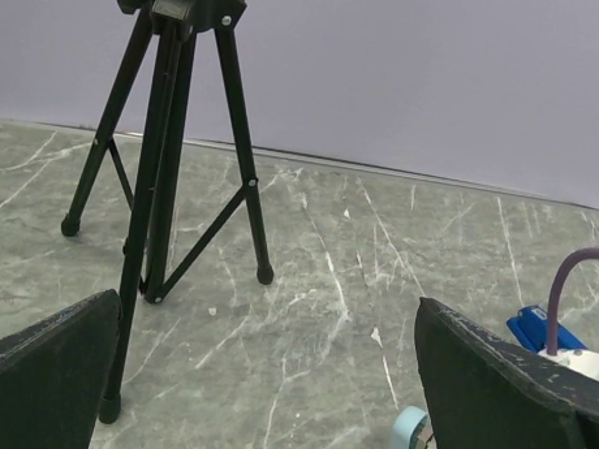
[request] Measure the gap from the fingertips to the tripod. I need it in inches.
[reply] 8.3 inches
